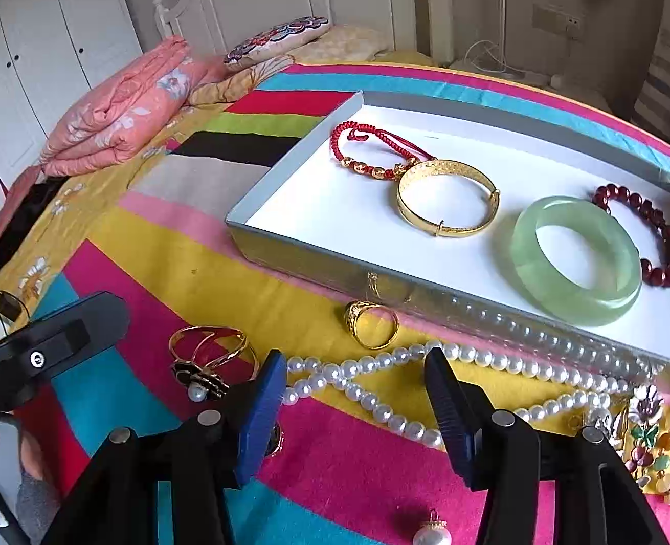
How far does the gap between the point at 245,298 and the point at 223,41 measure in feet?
5.24

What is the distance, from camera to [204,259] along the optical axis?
0.611 feet

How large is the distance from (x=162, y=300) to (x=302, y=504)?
0.455ft

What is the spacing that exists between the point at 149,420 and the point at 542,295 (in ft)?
0.65

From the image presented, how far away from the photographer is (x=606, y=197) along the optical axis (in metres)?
0.15

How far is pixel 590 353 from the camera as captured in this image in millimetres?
91

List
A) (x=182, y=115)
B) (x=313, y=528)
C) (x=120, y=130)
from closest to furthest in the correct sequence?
1. (x=313, y=528)
2. (x=120, y=130)
3. (x=182, y=115)

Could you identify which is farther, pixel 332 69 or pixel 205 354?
pixel 332 69

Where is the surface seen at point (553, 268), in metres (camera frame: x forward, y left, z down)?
(0.112, -0.094, -0.002)

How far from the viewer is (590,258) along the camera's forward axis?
0.13 metres

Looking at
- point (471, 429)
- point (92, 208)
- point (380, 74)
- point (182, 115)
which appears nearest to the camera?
point (471, 429)

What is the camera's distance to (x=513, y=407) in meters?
0.10

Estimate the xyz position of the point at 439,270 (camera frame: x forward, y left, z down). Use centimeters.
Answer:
(14.8, -5.1, -0.1)

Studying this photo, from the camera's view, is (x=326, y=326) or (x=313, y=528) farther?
(x=326, y=326)

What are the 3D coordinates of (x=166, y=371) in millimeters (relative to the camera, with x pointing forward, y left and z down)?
(143, 90, 51)

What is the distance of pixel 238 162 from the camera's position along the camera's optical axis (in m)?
0.25

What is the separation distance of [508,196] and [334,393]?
0.15 meters

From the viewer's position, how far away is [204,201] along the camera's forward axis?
0.740ft

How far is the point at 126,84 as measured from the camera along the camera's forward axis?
2.323ft

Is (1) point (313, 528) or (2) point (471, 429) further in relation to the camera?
(1) point (313, 528)

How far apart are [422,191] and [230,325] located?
0.13 meters

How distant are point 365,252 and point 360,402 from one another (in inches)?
3.01

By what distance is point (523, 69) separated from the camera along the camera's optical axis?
70.3 centimetres
